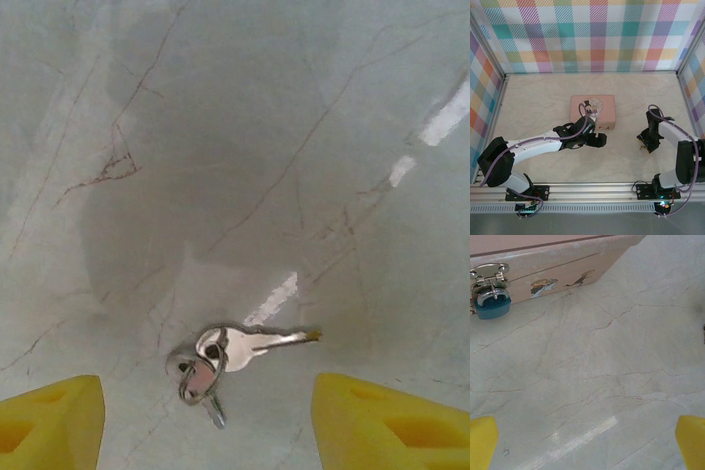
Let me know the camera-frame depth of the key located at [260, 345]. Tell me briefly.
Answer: Its depth is about 9.9 centimeters.
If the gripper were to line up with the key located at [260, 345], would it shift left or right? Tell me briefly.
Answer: right
